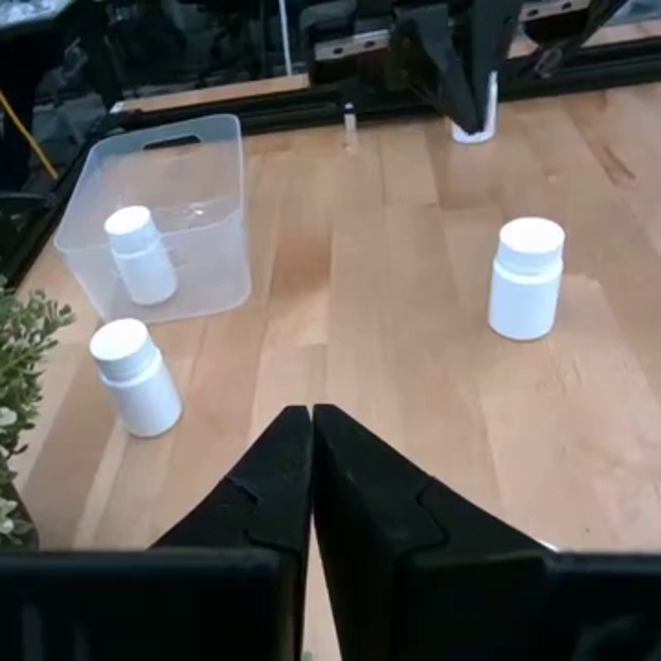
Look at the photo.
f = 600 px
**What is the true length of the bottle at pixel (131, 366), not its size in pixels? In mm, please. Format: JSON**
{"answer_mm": 78}

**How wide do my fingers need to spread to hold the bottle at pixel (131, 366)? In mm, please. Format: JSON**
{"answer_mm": 36}

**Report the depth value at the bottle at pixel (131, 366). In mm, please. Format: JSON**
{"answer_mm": 349}

